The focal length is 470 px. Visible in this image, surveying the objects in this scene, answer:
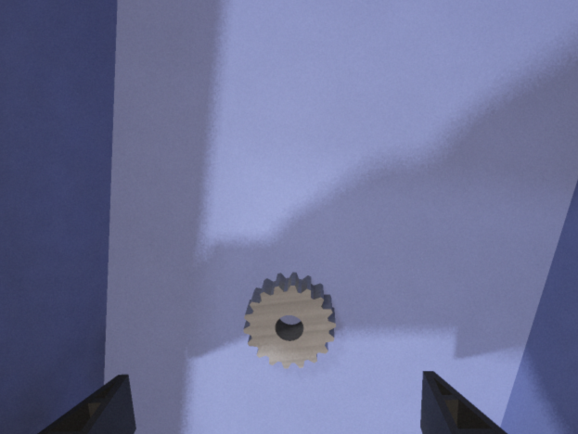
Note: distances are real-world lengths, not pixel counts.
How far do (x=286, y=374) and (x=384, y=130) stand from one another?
8.0 centimetres

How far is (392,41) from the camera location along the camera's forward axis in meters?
0.119

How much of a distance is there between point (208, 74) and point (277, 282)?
0.059 metres

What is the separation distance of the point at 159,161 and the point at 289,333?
0.062m

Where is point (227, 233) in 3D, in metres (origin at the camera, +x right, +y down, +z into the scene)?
(-0.018, 0.005, 0.135)

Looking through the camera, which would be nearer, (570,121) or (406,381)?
(570,121)

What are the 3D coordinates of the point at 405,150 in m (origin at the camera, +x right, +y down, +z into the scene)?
(0.031, -0.018, 0.126)

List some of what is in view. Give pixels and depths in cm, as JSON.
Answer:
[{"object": "gear", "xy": [286, 335], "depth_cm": 13.5}, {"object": "bin", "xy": [286, 175], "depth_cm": 13.0}]

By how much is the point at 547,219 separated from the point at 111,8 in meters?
0.128

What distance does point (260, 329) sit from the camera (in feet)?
0.432

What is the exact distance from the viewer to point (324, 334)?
13.1 cm

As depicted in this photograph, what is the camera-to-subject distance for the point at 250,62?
0.401 feet

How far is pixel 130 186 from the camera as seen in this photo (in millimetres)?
133

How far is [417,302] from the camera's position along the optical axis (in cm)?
13.7

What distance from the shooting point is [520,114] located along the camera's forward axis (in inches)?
4.79

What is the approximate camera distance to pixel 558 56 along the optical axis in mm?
118
